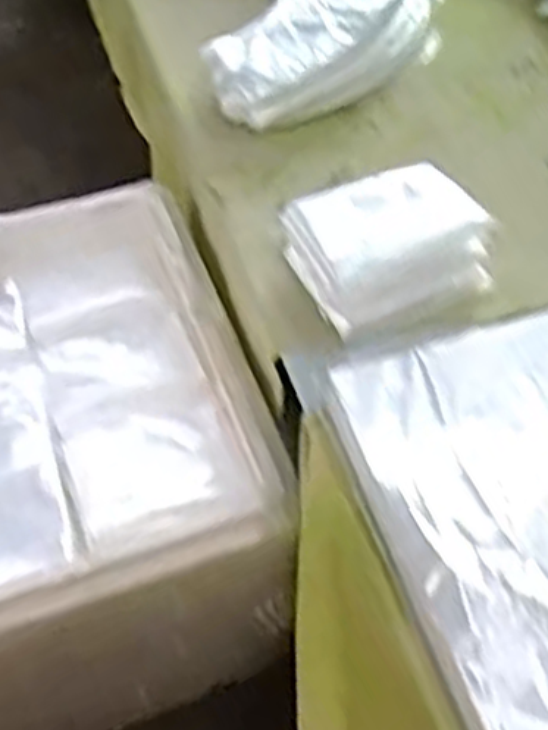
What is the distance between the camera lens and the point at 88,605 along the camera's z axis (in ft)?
1.51

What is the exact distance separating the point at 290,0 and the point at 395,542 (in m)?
0.38

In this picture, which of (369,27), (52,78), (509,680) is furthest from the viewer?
(52,78)

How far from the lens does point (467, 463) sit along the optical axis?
40.6cm

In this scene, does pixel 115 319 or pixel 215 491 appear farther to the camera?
pixel 115 319

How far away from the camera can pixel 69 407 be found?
21.09 inches

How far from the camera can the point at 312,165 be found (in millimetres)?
569

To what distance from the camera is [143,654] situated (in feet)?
1.68

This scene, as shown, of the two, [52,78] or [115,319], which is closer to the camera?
[115,319]

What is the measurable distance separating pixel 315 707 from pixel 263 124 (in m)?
0.34

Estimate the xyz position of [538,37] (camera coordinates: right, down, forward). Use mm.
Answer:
(186, -231, 656)

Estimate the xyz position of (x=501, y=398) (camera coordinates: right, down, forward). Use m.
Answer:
(0.099, 0.015, 0.423)

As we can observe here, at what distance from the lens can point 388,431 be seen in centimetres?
41.1

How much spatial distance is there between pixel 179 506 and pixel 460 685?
17.9 centimetres

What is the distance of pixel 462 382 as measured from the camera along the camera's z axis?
0.43 metres

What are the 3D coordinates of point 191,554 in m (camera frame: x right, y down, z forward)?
(-0.037, 0.086, 0.466)

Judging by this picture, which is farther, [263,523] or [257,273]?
[257,273]

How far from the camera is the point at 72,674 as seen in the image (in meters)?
0.50

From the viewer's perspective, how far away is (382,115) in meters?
0.60

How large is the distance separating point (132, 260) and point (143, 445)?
133mm

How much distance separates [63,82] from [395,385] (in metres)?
1.55

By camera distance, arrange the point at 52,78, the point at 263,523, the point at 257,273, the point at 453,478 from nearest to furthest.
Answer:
the point at 453,478, the point at 263,523, the point at 257,273, the point at 52,78

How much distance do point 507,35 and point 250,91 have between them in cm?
20.7
